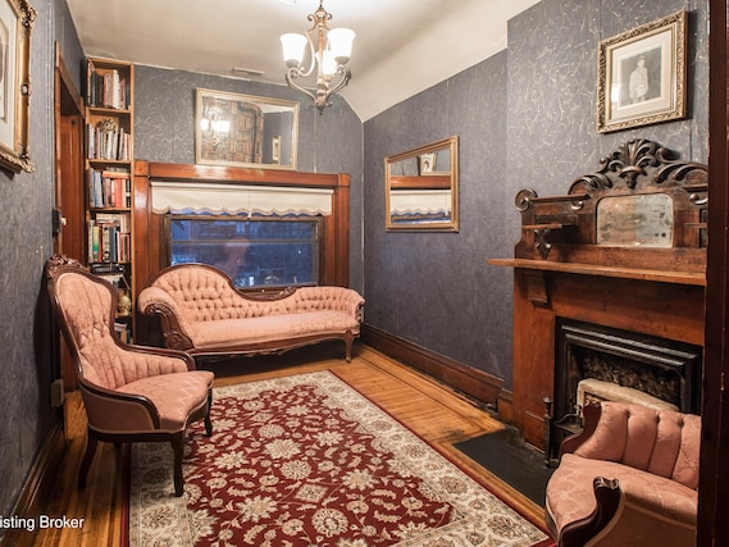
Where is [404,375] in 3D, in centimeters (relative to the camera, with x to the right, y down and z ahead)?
(35, 93, 420)

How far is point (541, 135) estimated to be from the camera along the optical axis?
113 inches

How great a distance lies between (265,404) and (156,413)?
1.33m

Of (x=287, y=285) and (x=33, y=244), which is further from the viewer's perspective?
(x=287, y=285)

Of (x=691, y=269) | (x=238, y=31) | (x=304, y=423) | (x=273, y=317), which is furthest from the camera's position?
(x=273, y=317)

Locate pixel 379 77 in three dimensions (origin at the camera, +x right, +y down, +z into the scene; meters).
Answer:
(0.15, -1.94, 4.58)

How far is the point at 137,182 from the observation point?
4241 millimetres

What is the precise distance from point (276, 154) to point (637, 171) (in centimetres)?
355

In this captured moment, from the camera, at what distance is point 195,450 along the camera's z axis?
266 centimetres

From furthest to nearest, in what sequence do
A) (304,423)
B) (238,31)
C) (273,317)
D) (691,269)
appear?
(273,317), (238,31), (304,423), (691,269)

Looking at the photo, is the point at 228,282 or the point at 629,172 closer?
the point at 629,172

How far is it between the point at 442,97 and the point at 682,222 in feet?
7.99

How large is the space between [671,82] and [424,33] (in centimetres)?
208

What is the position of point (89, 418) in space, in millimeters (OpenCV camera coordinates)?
(-1331, 699, 2190)

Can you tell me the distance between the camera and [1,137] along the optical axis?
1.58 metres

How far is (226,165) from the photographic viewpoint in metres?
4.67

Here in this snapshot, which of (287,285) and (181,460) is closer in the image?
(181,460)

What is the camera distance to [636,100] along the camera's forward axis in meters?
2.34

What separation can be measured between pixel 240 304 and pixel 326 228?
4.32ft

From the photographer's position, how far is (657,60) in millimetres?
2228

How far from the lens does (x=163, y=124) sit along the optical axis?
14.5ft

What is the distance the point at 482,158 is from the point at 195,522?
9.99ft

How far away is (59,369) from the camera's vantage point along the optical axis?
8.44 ft
